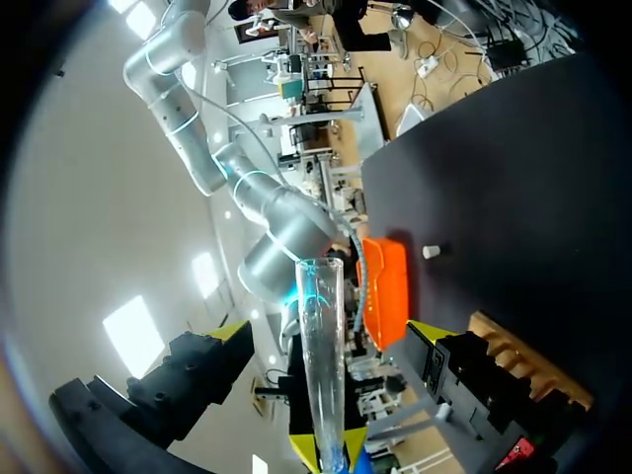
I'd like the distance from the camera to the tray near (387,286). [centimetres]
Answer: 46.2 centimetres
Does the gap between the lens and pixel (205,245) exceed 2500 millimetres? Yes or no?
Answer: yes
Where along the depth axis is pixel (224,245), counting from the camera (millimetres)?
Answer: 3755 millimetres
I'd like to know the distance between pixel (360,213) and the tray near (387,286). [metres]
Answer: 1.989 metres
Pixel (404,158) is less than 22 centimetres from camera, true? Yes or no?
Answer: no
